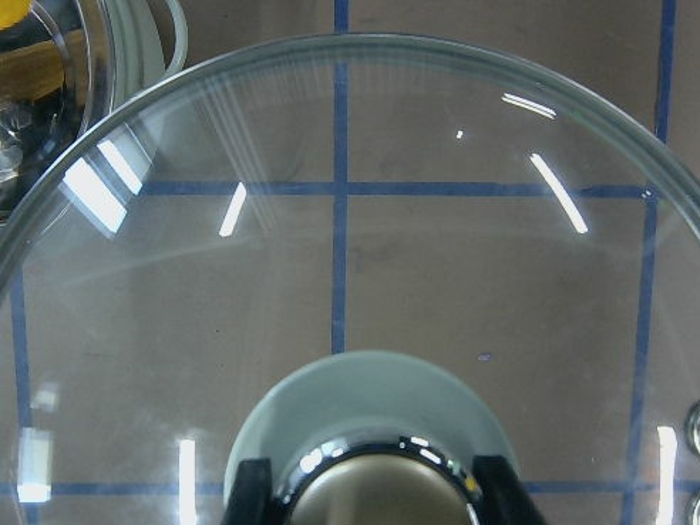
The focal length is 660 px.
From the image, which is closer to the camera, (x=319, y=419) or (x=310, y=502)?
(x=310, y=502)

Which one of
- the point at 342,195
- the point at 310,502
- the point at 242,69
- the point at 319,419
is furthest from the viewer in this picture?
the point at 342,195

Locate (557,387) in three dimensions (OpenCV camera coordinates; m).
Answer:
(0.157, 0.095, 0.507)

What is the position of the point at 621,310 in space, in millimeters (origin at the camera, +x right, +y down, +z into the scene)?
(193, 34, 477)

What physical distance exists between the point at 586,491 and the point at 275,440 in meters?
0.411

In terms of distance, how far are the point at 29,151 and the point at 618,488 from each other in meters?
0.476

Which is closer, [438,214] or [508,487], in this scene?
[508,487]

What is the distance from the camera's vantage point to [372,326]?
497 millimetres

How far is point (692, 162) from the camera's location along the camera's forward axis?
1.625 ft

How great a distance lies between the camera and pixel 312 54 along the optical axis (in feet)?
0.685

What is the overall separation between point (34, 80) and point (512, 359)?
0.397 m

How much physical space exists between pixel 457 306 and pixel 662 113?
0.206 metres

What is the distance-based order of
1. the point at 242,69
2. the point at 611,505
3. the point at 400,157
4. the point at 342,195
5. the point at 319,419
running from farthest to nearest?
the point at 611,505
the point at 342,195
the point at 400,157
the point at 242,69
the point at 319,419

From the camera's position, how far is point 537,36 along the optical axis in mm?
473

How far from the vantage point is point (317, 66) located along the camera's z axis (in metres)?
0.214

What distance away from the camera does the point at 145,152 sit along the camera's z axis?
0.216 meters

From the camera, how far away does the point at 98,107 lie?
0.355 metres

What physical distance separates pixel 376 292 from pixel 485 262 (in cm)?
8.2

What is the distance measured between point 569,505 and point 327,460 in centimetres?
42.3

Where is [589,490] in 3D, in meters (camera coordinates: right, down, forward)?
(0.177, 0.168, 0.495)

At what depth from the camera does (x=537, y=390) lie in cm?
50.9

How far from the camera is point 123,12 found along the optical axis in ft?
1.204

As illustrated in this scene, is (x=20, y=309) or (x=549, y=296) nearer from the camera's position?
(x=20, y=309)
